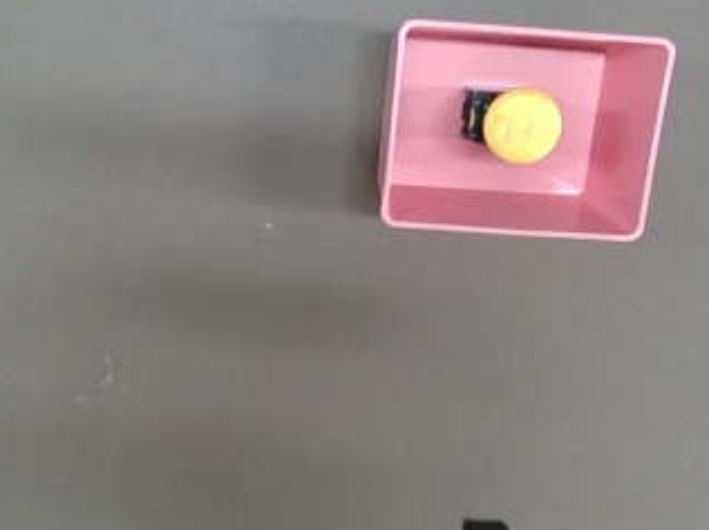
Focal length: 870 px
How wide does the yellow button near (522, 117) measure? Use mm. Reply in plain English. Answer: In reality, the yellow button near (522, 117) is 39 mm wide.
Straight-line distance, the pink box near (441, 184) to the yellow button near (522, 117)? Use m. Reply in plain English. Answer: The vector from the pink box near (441, 184) to the yellow button near (522, 117) has a length of 0.094 m.
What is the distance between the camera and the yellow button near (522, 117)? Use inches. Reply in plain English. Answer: In camera coordinates, the yellow button near (522, 117) has a depth of 17.4 in.
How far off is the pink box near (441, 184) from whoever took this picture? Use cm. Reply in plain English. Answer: From where the picture was taken, the pink box near (441, 184) is about 52.8 cm away.
